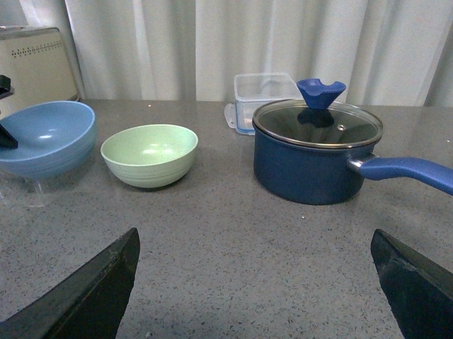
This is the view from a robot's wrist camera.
direction to move the green bowl seen at (150, 155) to reach the long blue handle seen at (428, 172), left or right: right
the depth move for the green bowl seen at (150, 155) to reach the long blue handle, relative to the camera, is closer
